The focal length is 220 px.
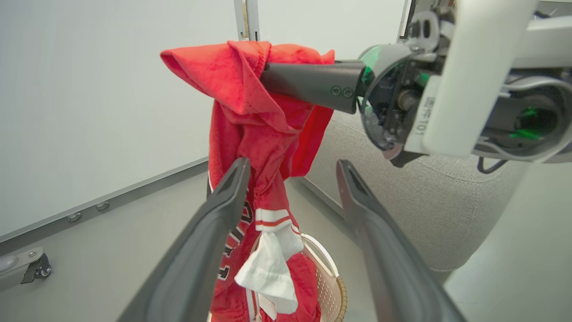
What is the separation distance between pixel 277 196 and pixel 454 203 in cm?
38.5

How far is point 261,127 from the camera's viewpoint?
0.430 ft

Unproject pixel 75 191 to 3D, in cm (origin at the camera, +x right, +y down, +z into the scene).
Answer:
(-64.1, 11.7, 63.0)

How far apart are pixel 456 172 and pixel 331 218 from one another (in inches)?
15.61

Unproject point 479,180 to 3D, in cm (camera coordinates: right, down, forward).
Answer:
(34.0, 4.7, 37.3)

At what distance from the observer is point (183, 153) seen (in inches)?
31.42

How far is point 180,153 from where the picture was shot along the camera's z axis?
2.590ft

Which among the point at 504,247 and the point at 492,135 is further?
the point at 504,247

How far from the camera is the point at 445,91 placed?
78 millimetres

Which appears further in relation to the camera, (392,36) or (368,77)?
(392,36)

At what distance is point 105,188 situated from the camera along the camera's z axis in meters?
0.682

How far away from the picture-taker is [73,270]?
56.4 centimetres

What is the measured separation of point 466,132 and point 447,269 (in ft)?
1.703

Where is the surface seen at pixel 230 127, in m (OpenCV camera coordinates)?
(-0.034, -0.016, 0.132)

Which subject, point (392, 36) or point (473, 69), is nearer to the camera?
point (473, 69)

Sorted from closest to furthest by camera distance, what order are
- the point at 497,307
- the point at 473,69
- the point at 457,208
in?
the point at 473,69
the point at 457,208
the point at 497,307

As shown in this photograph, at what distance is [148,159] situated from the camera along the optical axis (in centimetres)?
72.9

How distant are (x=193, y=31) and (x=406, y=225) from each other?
76.7 centimetres

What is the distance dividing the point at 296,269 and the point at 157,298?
17.77 inches

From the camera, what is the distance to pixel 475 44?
0.232ft

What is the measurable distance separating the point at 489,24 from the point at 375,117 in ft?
0.161

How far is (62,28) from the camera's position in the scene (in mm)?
471

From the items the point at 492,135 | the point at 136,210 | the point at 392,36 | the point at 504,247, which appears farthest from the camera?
the point at 392,36
